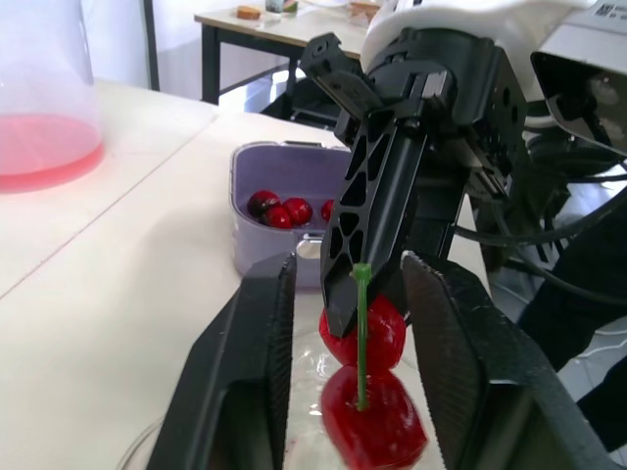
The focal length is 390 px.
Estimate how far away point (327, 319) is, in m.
0.112
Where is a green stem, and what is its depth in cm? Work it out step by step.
Location: (361, 314)
Opposite edges: (356, 406), (361, 262)
Span in the image = sqrt((361 - 356)^2 + (406 - 262)^2) = 144 px
True span: about 3.8 cm
Depth = focal length * true span / span in the image = 390 * 3.8 / 144 = 10.3 cm
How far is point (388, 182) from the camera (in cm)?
11.2
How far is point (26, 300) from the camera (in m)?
0.284
